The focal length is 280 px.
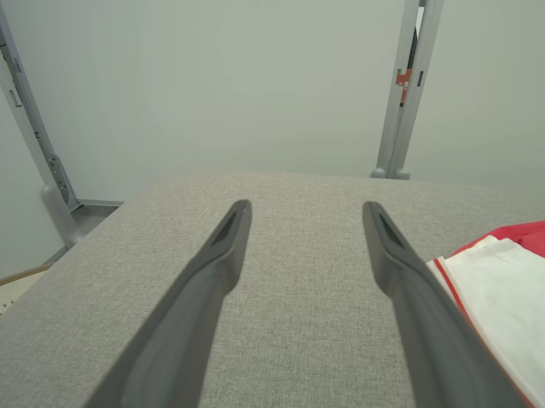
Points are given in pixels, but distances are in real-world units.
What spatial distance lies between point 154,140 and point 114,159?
0.496 feet

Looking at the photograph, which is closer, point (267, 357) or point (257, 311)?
point (267, 357)

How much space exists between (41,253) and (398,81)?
3.074ft

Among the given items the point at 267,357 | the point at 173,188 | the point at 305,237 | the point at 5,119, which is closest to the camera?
the point at 267,357

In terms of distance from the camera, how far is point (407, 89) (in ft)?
2.11

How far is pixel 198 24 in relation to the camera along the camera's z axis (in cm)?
63.1

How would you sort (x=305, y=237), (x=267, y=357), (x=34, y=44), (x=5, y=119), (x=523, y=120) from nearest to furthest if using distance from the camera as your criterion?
(x=267, y=357)
(x=305, y=237)
(x=5, y=119)
(x=523, y=120)
(x=34, y=44)

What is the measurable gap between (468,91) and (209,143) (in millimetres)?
676

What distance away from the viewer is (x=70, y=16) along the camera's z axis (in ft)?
2.15

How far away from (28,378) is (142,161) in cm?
71.9

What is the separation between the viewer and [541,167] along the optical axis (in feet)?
2.21

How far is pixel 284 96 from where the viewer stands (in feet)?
2.26

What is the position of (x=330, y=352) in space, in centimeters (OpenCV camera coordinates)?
(4.2, 10.7, 19.7)

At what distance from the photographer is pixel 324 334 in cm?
20.8

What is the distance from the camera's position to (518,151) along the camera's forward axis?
66.4 centimetres

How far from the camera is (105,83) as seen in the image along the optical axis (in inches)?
28.86

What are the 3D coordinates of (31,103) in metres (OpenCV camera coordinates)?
(-0.666, -0.278, 0.789)

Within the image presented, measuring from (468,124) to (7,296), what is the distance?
108.3 cm

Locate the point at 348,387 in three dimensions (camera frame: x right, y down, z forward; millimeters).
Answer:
(51, 121, 179)

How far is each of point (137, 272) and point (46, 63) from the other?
763 millimetres

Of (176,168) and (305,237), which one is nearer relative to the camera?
(305,237)

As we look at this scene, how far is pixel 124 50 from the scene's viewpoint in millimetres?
683

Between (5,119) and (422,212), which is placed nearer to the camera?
(422,212)
